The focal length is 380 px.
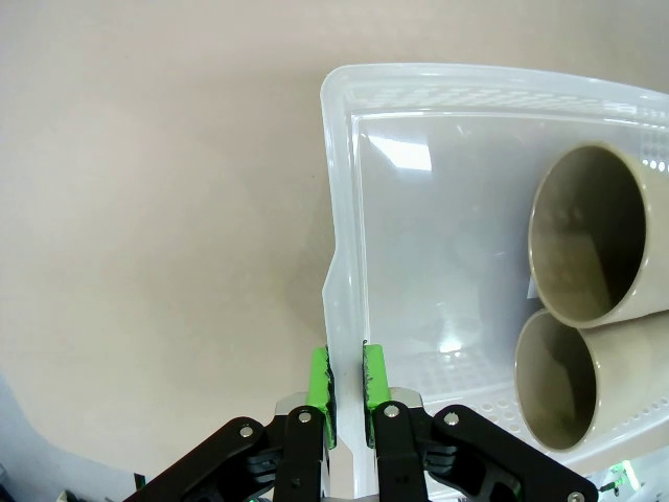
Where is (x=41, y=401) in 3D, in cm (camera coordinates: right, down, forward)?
(-34.1, 16.9, 32.2)

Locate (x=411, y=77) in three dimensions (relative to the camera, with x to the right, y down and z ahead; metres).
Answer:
(0.026, -0.060, 0.116)

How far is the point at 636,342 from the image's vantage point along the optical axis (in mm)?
140

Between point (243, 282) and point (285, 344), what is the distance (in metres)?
0.053

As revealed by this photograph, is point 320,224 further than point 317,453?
Yes

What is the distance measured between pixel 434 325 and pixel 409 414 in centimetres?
13.6

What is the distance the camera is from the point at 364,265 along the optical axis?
21.5cm

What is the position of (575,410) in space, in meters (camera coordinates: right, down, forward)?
(0.136, 0.087, 0.170)

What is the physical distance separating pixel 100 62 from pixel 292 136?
0.468 ft

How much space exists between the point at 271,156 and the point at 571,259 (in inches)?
6.97

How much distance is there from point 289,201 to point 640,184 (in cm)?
18.1

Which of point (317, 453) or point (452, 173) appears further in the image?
point (452, 173)

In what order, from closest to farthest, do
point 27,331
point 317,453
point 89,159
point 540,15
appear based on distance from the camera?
point 317,453, point 540,15, point 89,159, point 27,331

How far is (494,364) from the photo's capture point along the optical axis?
239 millimetres

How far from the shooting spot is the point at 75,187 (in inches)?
8.86

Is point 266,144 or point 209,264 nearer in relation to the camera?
point 266,144

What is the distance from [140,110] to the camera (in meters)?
0.204

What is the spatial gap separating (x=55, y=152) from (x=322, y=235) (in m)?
0.206

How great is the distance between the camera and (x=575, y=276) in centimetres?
17.2

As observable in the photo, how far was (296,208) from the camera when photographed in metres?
0.221

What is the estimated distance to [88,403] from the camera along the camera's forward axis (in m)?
0.307

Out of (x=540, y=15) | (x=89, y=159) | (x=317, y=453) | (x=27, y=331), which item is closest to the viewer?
(x=317, y=453)

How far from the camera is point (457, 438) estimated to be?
0.285 feet
